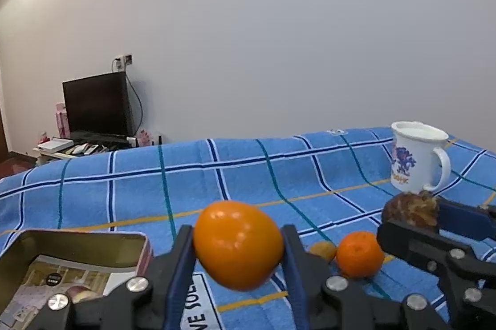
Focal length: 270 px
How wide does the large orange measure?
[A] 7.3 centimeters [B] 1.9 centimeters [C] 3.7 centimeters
C
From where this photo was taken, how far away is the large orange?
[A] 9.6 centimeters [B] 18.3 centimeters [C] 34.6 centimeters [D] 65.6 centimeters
A
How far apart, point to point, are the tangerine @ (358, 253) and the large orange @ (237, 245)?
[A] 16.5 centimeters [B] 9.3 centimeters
A
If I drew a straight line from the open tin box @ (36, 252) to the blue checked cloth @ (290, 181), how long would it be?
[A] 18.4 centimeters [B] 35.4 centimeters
B
